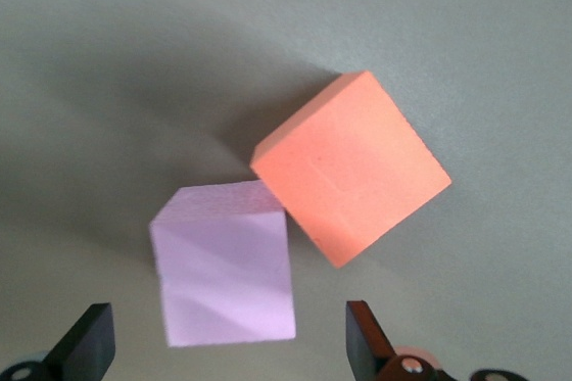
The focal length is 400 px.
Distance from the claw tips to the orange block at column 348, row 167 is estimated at 0.076 meters.
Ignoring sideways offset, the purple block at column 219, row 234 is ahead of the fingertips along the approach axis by 0.008 meters.
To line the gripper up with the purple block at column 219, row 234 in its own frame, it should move 0.005 meters to the left and 0.029 meters up.
